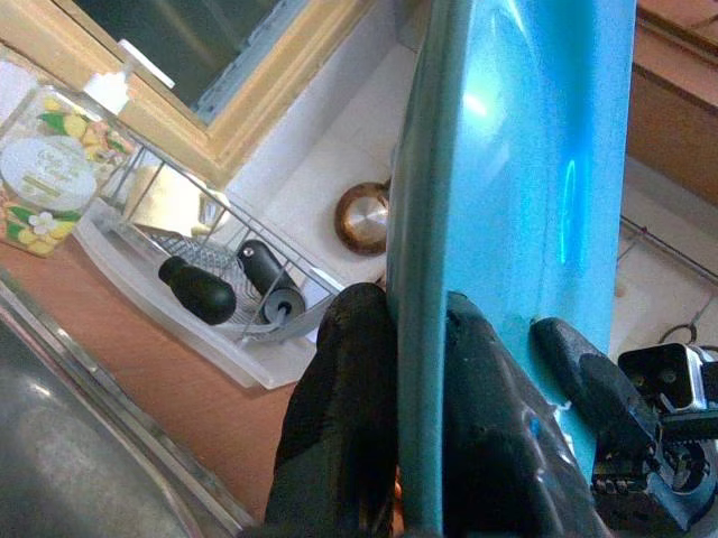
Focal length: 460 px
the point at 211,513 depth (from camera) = 0.229 m
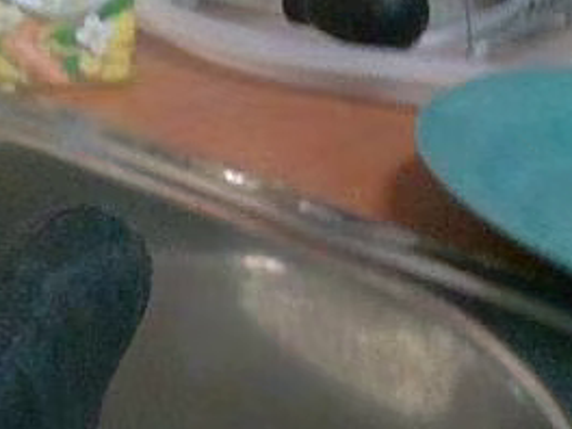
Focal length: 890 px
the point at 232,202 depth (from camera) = 0.329 m
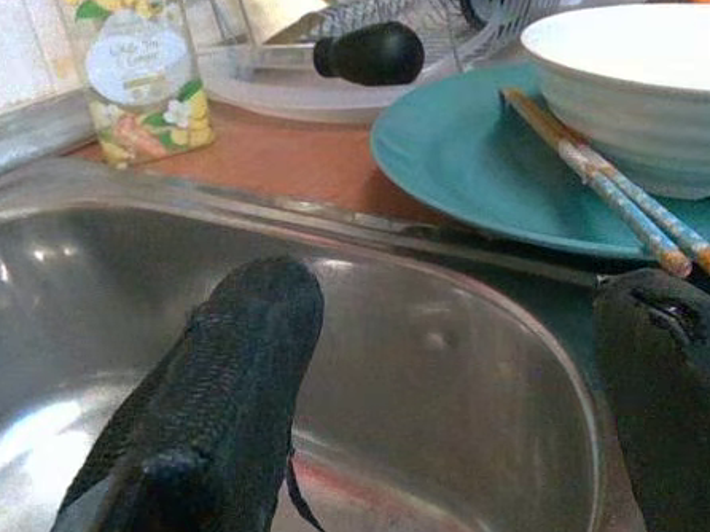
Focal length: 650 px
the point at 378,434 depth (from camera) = 0.343 m
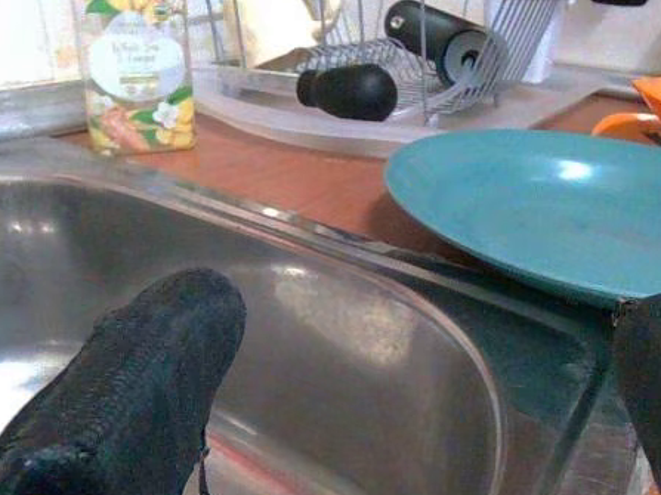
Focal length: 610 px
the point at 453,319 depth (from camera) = 0.249 m
